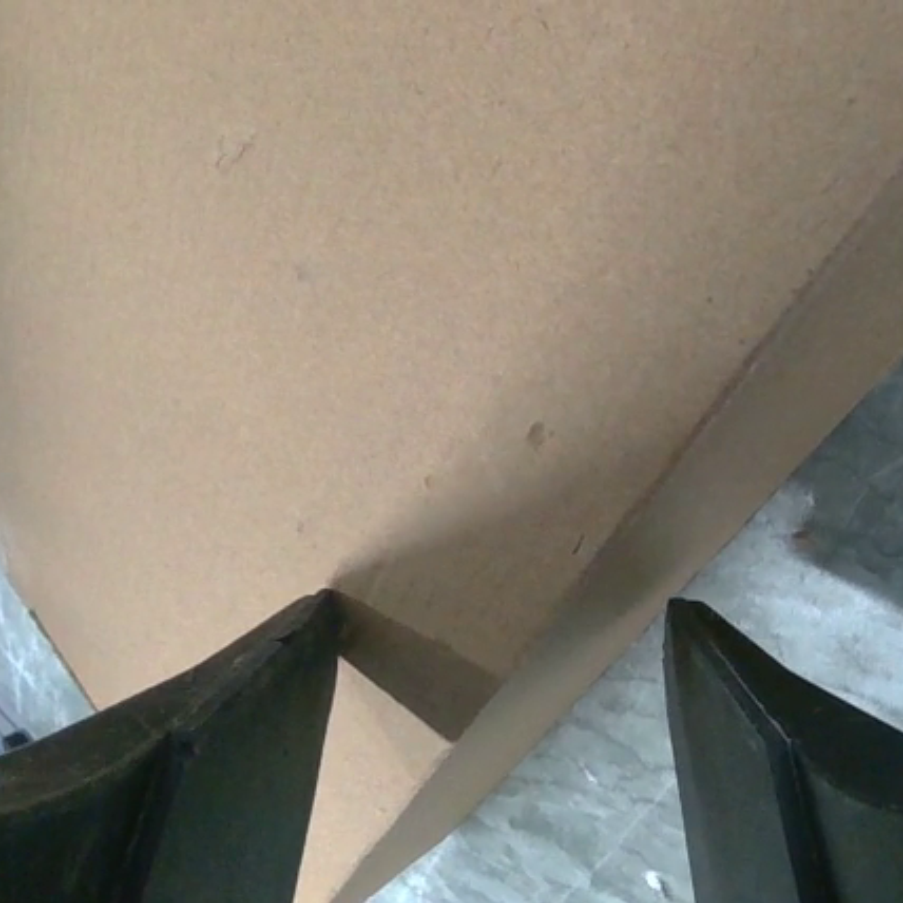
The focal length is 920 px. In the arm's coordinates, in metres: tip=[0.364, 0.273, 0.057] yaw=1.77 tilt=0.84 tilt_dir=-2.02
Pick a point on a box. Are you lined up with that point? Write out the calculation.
Box: pixel (439, 279)
Going straight down, the gripper lands at: (504, 617)
Gap right in the picture ~ 0.012 m (measured in the arm's xy plane; from this camera angle, the point appears left of the landing spot)
Gap up in the picture ~ 0.058 m
Picture right, in the arm's axes = (cos(yaw), sin(yaw)) = (cos(1.77), sin(1.77)) = (-0.198, 0.980)
Picture up, in the arm's axes = (-sin(yaw), cos(yaw)) = (-0.980, -0.198)
Move = gap right * picture right + gap up * picture up = 0.012 * (-0.198, 0.980) + 0.058 * (-0.980, -0.198) = (-0.059, 0.000) m
New position = tip + move = (0.364, 0.273) + (-0.059, 0.000) = (0.305, 0.273) m
Distance to move = sqrt((-0.059)**2 + 0.000**2) = 0.059 m
Lined up (within 0.02 m)? 0.059 >= 0.02, so no
